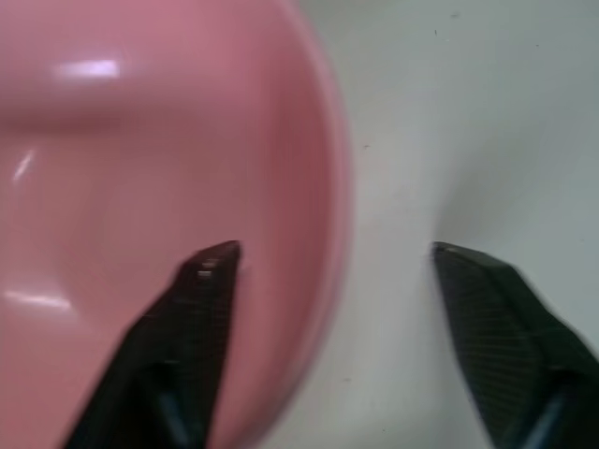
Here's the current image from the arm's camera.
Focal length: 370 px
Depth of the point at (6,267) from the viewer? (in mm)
114 mm.
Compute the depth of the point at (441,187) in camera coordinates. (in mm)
102 mm.
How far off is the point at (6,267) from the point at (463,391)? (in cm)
13.8 cm.
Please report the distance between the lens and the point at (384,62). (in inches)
4.1 in.
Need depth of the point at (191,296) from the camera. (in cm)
7.1 cm.
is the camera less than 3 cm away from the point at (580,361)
No.
